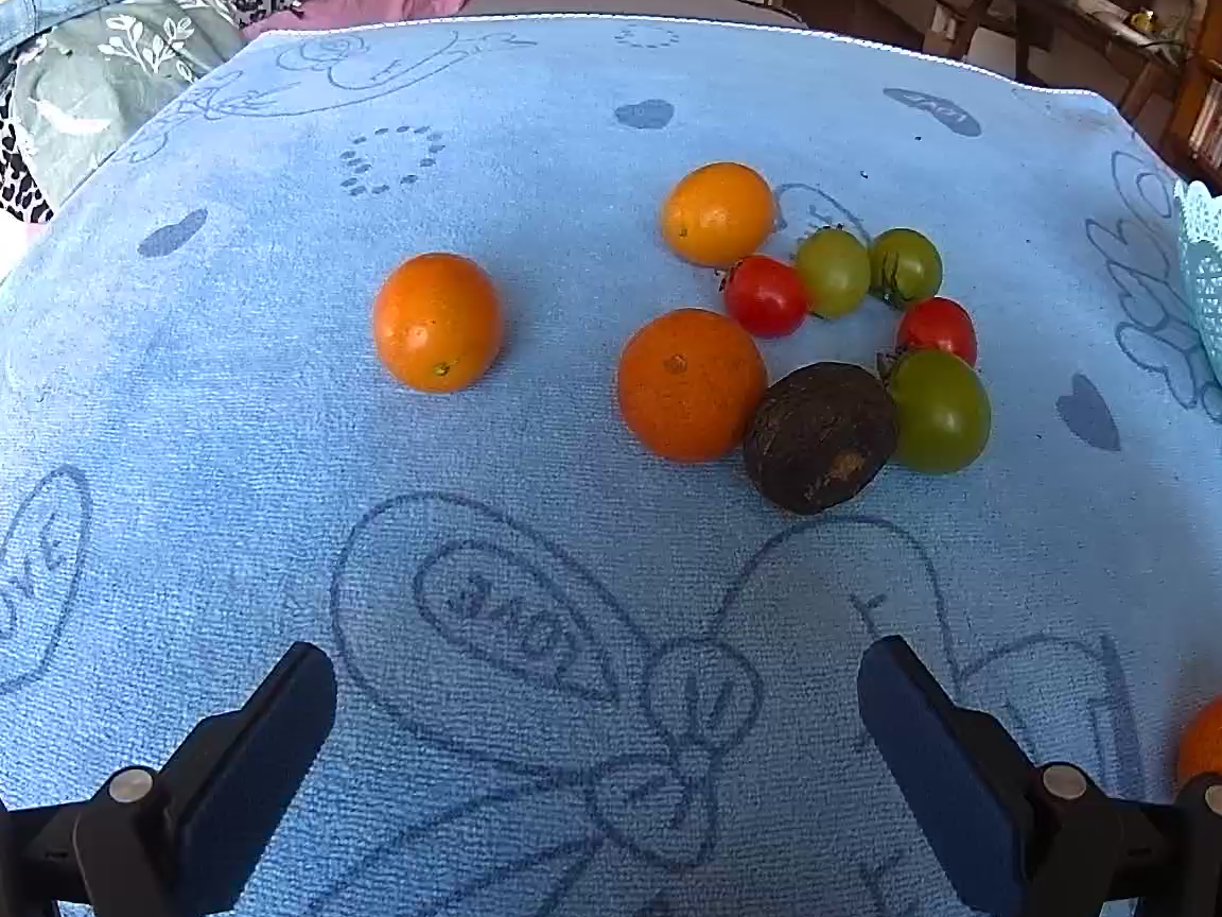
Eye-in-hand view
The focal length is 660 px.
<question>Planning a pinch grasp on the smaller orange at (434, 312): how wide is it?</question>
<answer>36 millimetres, roughly.</answer>
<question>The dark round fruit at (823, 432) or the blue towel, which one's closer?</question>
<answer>The blue towel is closer.</answer>
